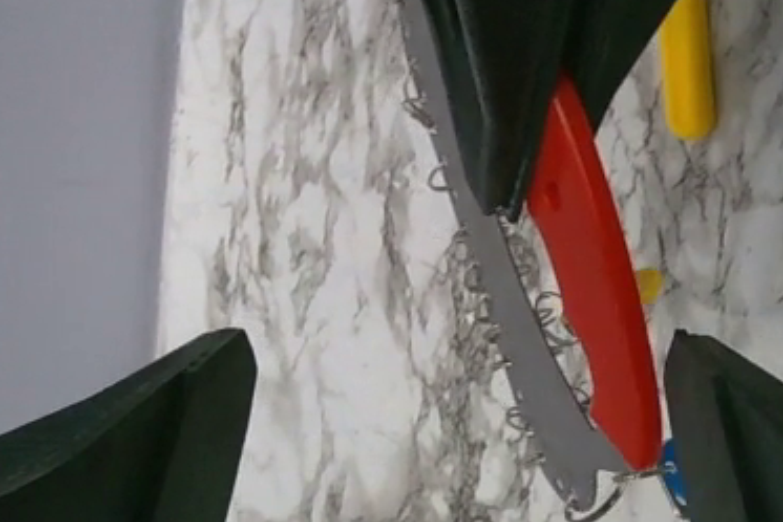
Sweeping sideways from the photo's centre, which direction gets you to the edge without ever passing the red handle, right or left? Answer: left
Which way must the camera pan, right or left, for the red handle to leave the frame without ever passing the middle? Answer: left
